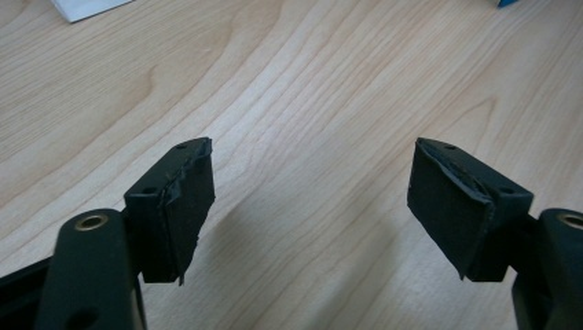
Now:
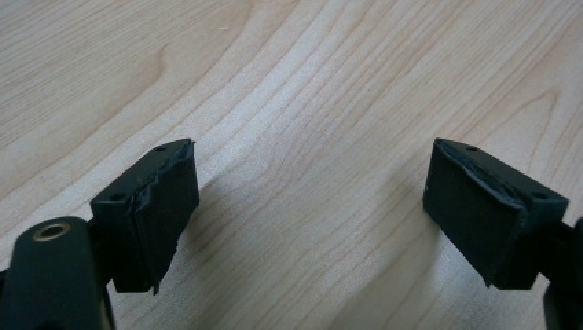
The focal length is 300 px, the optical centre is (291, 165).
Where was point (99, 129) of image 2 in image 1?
[95, 140]
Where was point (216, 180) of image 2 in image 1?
hidden
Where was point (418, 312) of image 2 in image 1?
[376, 288]
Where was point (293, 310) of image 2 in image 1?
[268, 290]
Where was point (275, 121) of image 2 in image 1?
[252, 130]
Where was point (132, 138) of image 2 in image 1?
[125, 147]
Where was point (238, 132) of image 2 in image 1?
[219, 140]
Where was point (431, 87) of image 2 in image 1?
[387, 97]
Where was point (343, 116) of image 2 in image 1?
[311, 123]
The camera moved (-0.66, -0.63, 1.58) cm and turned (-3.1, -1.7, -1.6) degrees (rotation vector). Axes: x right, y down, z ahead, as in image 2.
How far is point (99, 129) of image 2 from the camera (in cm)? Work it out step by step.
In image 1: (95, 140)
Lens distortion: small
With the camera's turn undone = (95, 140) rotated by (3.1, 1.7, 1.6) degrees = (107, 119)
Parallax in y = 119 - 129 = -10 px
Pixels from centre = 119 - 165 = -46 px
Depth = (focal length · move down - pixels from centre · move ahead) / parallax = (300 · (-0.63) - (-46) · 1.58) / (-10) = (-189 - (-72.68)) / (-10) = -116.32 / (-10) = 11.6 cm
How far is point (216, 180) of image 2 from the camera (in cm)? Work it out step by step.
In image 1: hidden, so can't triangulate
Depth ≈ 10.6 cm
